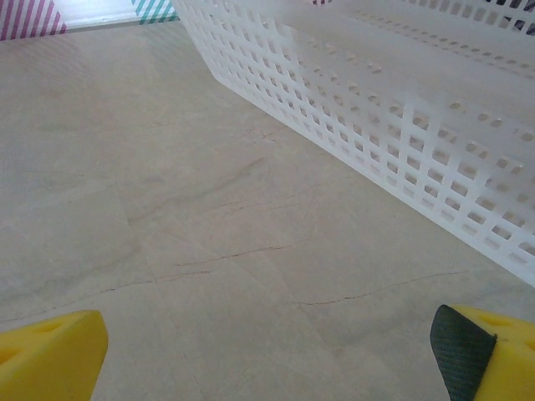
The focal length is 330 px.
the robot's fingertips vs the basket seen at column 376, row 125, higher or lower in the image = lower
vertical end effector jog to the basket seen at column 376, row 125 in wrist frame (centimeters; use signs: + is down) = -4
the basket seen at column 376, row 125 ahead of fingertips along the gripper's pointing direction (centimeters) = 9
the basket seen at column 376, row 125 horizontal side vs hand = right
